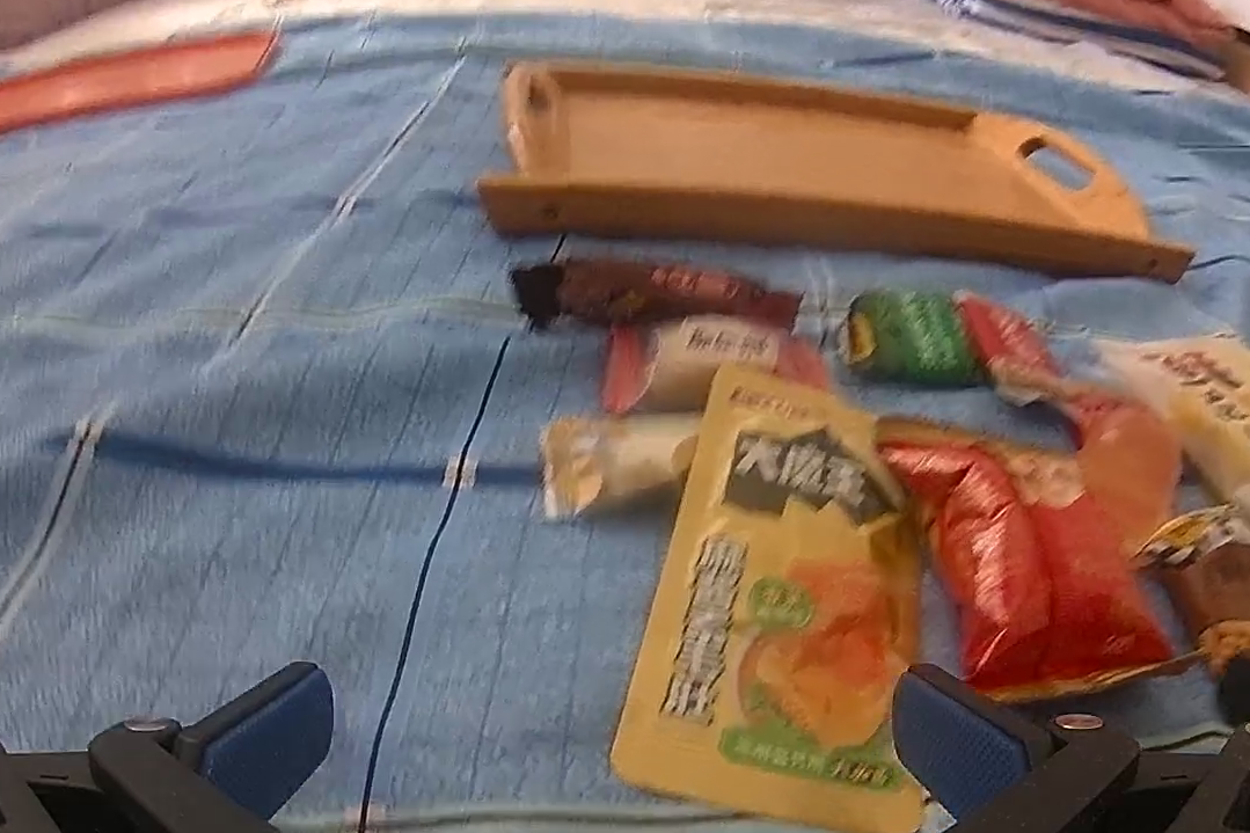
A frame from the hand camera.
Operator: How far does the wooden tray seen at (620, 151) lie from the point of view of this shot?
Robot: It's roughly 17.7 inches from the lens.
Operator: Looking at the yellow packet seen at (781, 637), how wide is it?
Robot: Around 2.5 inches, I'd say.
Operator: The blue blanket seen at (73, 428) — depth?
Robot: Estimated at 8.1 inches.
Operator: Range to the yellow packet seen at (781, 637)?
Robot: 7.4 inches or so.
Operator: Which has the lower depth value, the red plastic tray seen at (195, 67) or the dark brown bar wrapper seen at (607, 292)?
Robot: It looks like the dark brown bar wrapper is nearer.
